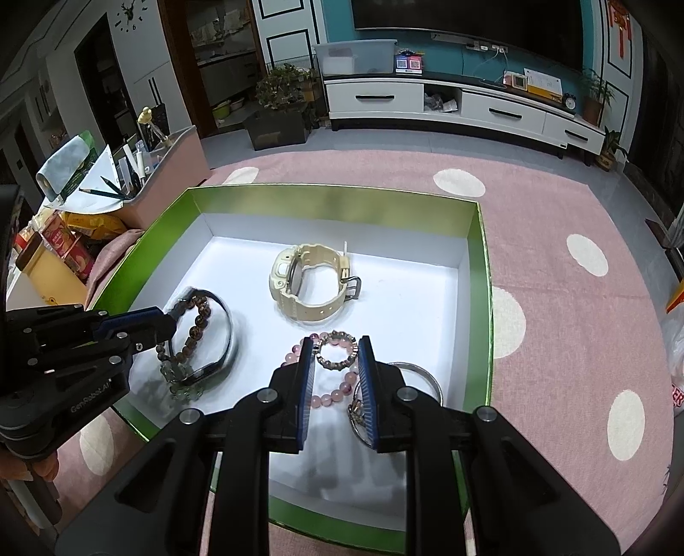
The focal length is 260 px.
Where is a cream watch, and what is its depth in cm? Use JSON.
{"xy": [288, 269], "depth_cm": 18.9}
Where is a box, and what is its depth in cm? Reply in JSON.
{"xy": [417, 248], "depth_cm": 21.3}
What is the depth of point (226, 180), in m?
0.382
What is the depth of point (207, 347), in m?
0.198
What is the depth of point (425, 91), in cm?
127.3
